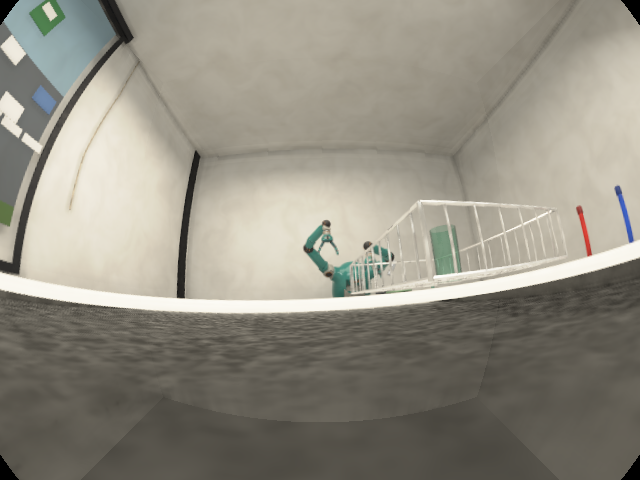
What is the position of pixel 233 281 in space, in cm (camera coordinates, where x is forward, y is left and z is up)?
(255.4, 101.0, -48.4)

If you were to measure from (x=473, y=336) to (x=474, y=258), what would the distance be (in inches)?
119.90

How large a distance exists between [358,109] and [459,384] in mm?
2701

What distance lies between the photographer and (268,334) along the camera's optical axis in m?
0.620

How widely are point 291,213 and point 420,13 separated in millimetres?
2532

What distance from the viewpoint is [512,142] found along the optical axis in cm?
184.8

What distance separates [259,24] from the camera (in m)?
1.229

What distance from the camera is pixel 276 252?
104.78 inches

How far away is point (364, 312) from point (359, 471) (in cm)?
129.8

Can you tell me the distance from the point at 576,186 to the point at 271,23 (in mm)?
2928

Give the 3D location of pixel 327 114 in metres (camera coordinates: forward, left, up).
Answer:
(2.389, -0.086, 1.434)

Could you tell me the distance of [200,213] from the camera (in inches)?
108.21

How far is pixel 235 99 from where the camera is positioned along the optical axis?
202.3 cm

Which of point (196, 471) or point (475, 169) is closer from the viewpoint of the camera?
point (196, 471)

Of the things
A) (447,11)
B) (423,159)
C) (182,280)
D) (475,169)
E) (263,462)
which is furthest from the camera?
(423,159)

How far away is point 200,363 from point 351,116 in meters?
2.745

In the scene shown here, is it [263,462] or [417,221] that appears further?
[417,221]

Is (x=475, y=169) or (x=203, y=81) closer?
(x=203, y=81)

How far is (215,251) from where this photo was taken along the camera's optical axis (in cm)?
263.3

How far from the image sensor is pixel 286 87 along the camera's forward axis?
1.959 m

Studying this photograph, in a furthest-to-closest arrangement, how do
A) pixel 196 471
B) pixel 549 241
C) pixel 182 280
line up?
pixel 182 280, pixel 549 241, pixel 196 471

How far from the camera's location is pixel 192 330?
614mm

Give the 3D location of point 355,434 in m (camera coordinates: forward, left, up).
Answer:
(0.119, -0.024, -0.134)
